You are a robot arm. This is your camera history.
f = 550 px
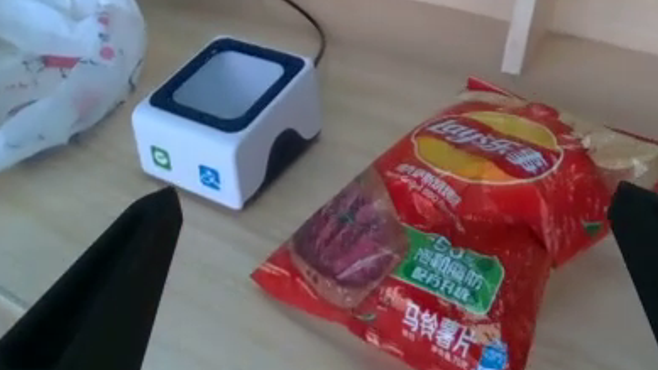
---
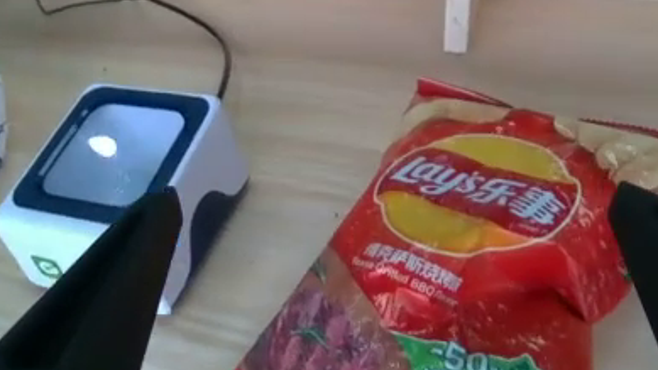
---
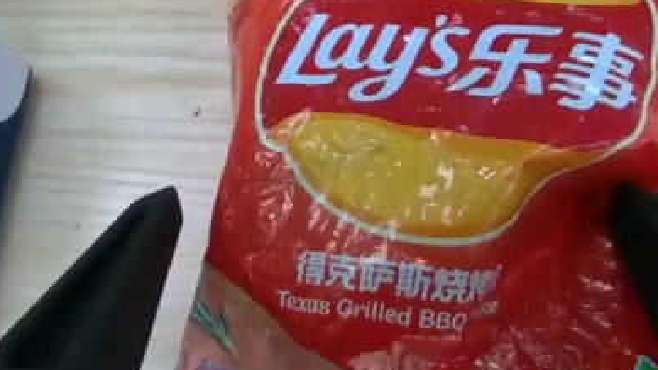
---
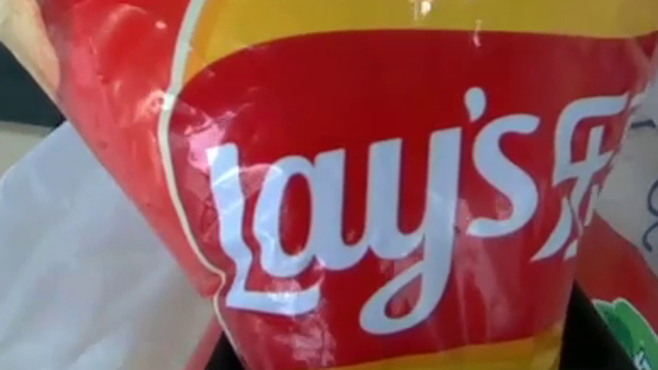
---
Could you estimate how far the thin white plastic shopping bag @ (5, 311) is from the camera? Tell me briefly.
148 millimeters from the camera.
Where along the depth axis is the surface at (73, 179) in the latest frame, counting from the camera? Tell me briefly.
About 170 millimeters from the camera.
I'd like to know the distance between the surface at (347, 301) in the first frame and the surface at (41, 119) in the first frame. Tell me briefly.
Around 264 millimeters.
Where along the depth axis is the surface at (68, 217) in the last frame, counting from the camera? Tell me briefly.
Somewhere near 167 millimeters.
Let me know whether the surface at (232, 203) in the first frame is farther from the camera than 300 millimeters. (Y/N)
Y
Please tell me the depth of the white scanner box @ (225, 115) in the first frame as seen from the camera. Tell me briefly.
Estimated at 382 millimeters.
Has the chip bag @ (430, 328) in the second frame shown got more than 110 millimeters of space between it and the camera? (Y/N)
Y
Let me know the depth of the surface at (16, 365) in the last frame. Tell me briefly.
Looks like 147 millimeters.
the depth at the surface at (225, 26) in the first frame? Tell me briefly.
585 millimeters from the camera.
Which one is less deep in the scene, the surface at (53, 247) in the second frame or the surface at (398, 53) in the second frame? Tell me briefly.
Going with the surface at (53, 247) in the second frame.
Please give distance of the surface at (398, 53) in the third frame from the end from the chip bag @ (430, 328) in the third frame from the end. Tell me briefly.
approx 268 millimeters
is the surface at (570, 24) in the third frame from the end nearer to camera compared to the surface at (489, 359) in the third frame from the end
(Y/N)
N
